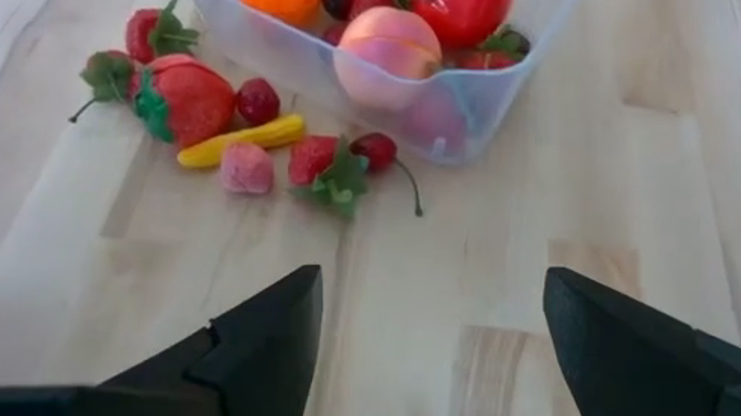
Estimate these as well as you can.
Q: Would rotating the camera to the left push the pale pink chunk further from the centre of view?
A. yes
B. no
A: B. no
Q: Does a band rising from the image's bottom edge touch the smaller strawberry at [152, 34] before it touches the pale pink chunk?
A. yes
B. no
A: B. no
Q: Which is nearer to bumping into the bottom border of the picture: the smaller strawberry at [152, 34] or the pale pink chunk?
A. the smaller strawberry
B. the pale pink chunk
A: B. the pale pink chunk
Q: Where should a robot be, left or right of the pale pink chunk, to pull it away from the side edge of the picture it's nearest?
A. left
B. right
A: B. right
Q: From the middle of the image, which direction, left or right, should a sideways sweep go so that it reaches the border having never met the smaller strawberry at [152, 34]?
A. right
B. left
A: A. right
